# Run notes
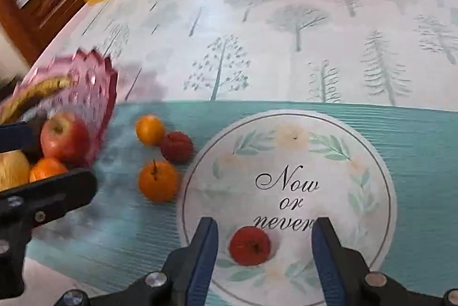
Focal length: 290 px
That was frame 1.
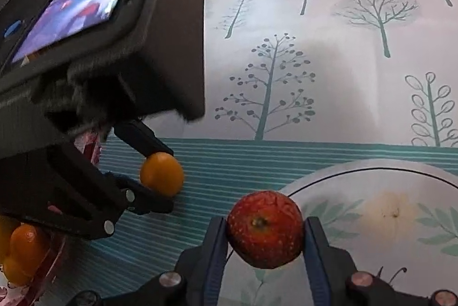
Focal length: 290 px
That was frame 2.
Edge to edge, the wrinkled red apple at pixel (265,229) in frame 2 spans 1.2 inches.
